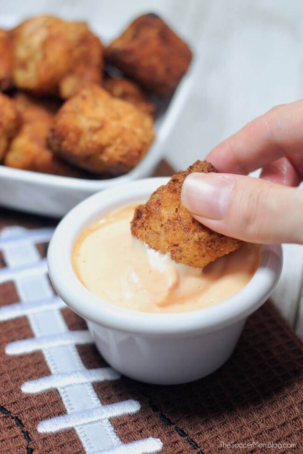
How long is the creamy orange dipping sauce in reality? Give it in cm.
About 5.4 cm
Hey, how wide's the white ramekin? Give it in cm.
About 6.6 cm
The creamy orange dipping sauce seen at (x=153, y=270) from the white ramekin seen at (x=154, y=330), distance? Give it in cm.
About 2.3 cm
